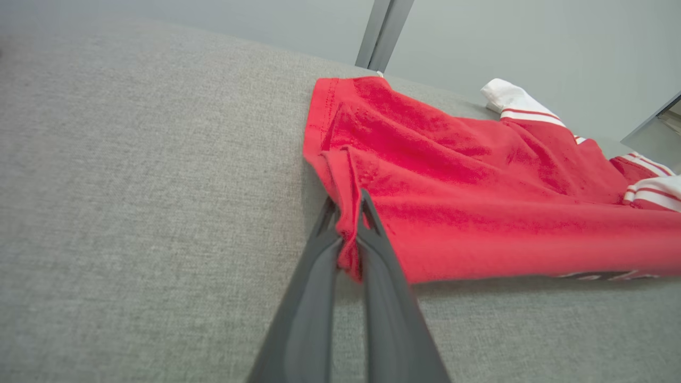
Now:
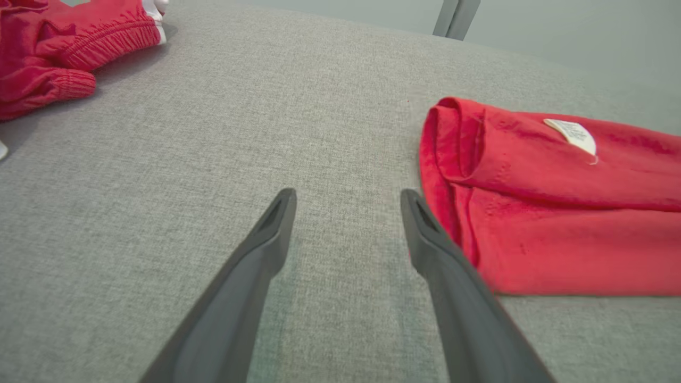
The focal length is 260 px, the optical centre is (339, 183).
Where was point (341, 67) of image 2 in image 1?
[224, 117]
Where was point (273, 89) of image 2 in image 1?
[115, 154]
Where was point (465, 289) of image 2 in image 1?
on the gripper
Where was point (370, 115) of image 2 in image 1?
[250, 192]
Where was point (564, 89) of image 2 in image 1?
hidden
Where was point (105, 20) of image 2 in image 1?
out of view
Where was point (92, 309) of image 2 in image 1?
out of view
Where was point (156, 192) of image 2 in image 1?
out of view
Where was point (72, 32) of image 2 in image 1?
out of view
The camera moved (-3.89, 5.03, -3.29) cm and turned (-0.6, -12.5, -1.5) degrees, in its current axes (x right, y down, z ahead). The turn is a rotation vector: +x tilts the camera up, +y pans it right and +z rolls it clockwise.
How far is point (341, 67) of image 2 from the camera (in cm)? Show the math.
Match in image 1: (224, 117)
Lens distortion: small
Corrected for the turn = (224, 117) rotated by (0.6, 12.5, 1.5) degrees = (288, 117)
Disparity in x = 288 − 341 = -53 px
Pixels from centre = 288 − 339 = -51 px
Depth = (focal length × move right − pixels from centre × move ahead) / disparity = (260 × (-3.89) − (-51) × (-3.29)) / (-53) = (-1011.4 − 167.79) / (-53) = -1179.19 / (-53) = 22.2 cm
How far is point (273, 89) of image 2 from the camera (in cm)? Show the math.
Match in image 1: (115, 154)
Lens distortion: too large to triangulate
Depth by eye ≈ 19.1 cm
